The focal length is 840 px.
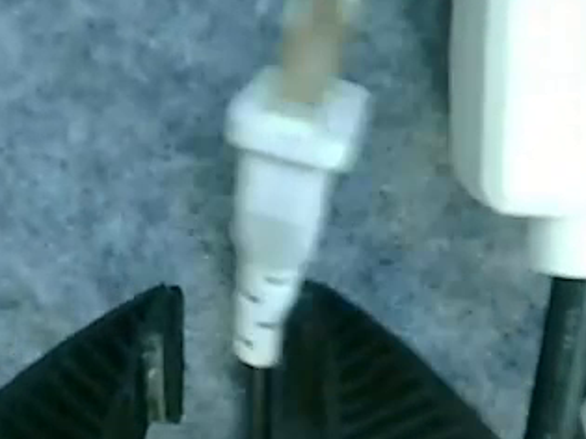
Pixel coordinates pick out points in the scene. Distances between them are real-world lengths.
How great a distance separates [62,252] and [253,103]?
0.038 meters

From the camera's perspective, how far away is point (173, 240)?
0.120 m

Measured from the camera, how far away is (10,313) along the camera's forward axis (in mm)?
123

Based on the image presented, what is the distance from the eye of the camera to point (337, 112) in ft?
0.342

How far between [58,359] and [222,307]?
2.7 centimetres

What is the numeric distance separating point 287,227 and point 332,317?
0.015 metres

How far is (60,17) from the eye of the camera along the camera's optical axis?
0.107m

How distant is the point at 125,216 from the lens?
0.387 ft

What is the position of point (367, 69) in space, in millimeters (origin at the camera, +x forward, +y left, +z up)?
(111, -10, 20)

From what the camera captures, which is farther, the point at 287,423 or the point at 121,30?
the point at 287,423

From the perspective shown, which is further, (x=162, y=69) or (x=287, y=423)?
(x=287, y=423)

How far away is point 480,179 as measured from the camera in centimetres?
10.0

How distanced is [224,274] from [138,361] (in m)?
0.020

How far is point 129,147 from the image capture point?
11.4cm

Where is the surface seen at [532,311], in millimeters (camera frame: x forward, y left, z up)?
(126, -35, -13)

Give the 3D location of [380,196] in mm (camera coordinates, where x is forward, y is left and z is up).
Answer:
(118, -12, 3)

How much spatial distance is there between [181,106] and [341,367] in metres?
0.040

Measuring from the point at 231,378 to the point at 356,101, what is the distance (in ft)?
0.157

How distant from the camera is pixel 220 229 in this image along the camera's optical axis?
4.70 inches

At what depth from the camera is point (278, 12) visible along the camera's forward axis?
108 millimetres

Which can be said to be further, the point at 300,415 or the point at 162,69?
the point at 300,415
